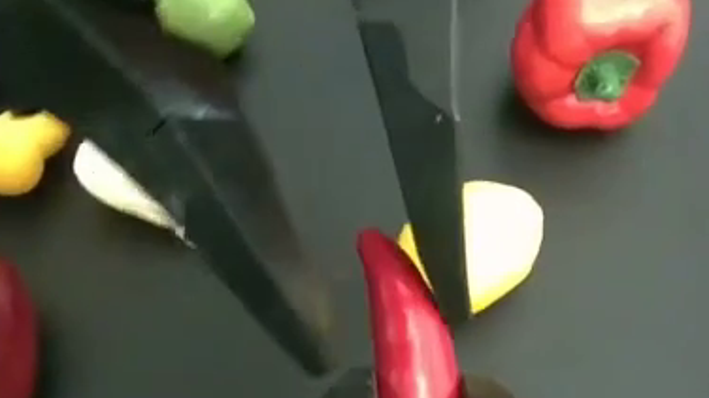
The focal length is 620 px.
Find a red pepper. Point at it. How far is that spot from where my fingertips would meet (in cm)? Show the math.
Where the fingertips would meet: pixel (427, 394), depth ≈ 10.9 cm
Red pepper: pixel (604, 23), depth ≈ 26.1 cm
Forward = object depth − fingertip depth = 26.1 − 10.9 = 15.2 cm
Right of the fingertips ≈ 9.0 cm
Down from the fingertips ≈ -13.2 cm
Total distance = √(forward² + right² + down²) = √(15.2² + 9.0² + (-13.2)²) = 22.1 cm
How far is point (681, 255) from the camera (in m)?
0.286
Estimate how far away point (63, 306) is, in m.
0.276
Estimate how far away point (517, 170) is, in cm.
30.8
